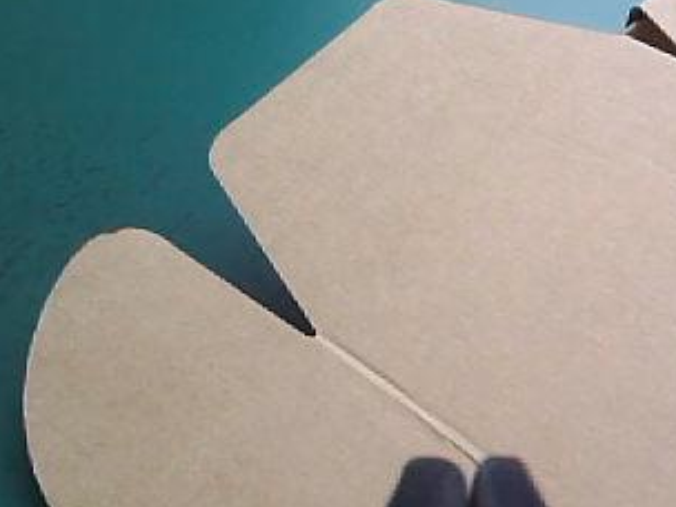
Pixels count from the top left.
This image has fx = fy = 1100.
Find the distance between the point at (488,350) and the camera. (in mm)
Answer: 360 millimeters
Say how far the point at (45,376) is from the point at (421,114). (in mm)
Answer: 169 millimeters
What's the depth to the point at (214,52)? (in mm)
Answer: 602 millimeters
